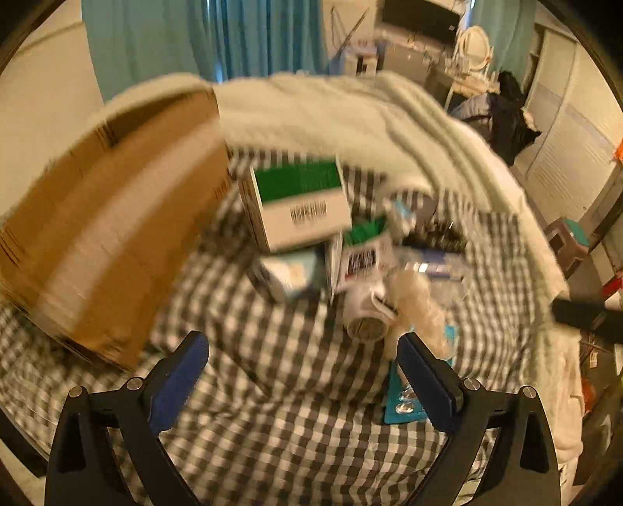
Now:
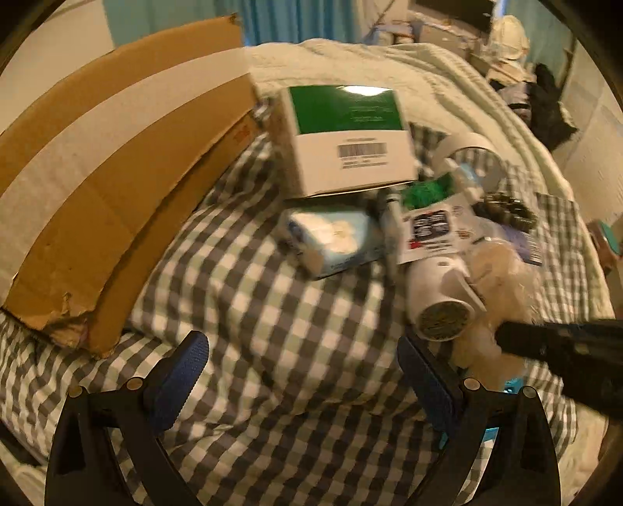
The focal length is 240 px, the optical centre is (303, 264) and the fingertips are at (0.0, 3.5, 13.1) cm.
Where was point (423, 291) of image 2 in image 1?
[350, 310]
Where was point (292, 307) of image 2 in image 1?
[265, 324]
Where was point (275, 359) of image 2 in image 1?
[256, 360]
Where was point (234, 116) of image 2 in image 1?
[213, 179]
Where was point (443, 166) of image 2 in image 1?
[381, 206]
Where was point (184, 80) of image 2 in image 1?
[176, 163]
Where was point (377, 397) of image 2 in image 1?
[331, 384]
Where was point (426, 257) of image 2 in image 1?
[355, 284]
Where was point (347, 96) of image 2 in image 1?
[297, 169]
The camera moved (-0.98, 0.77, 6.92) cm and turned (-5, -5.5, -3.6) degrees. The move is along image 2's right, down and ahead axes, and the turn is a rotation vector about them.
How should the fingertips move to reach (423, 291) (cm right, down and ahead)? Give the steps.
Same point in image 1: (350, 310)
Lens distortion: too large to triangulate
Depth by eye ≈ 12.0 cm
Right of the camera ≈ 6.6 cm
Down from the camera ≈ 1.5 cm
Offset = (right, down, depth) − fingertips = (6.6, 1.5, 12.0) − (0.0, 3.5, 13.1) = (6.6, -2.0, -1.1) cm
Would the fingertips close on that exact spot? no
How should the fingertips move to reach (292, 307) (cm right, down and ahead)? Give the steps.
Same point in image 1: (265, 324)
Lens distortion: small
With the camera's turn undone = (265, 324) rotated by (5, 5.5, 3.6) degrees = (286, 300)
Shift in y = 300 − 307 = -7 px, too small to triangulate
Depth by eye ≈ 13.8 cm
Right of the camera = (x − centre x) × depth / focal length = (292 − 303) × 13.8 / 240 = -0.6 cm
Down from the camera = (y − centre y) × depth / focal length = (307 − 264) × 13.8 / 240 = 2.5 cm
Offset = (right, down, depth) − fingertips = (-0.6, 2.5, 13.8) − (0.0, 3.5, 13.1) = (-0.6, -1.0, 0.7) cm
Would the fingertips close on that exact spot? maybe
